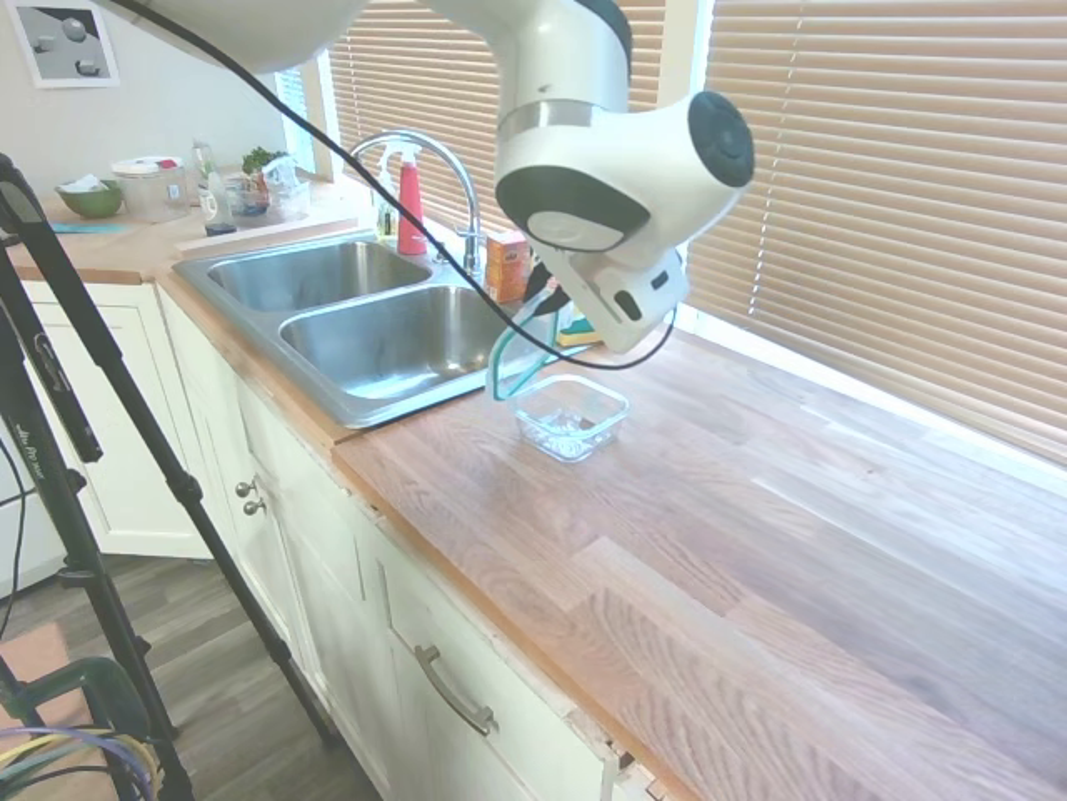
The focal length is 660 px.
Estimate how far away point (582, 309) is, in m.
0.657
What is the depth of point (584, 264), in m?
0.571
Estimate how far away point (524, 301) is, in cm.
74.4
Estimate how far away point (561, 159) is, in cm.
43.0
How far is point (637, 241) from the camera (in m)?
0.514
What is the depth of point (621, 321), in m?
0.628
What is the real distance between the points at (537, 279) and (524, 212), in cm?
24.0
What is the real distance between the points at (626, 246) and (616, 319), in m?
0.114
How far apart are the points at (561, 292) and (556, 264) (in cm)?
4.2
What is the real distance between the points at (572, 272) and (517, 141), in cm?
20.3
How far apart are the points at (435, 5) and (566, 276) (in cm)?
26.9
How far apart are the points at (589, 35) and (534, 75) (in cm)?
4.8
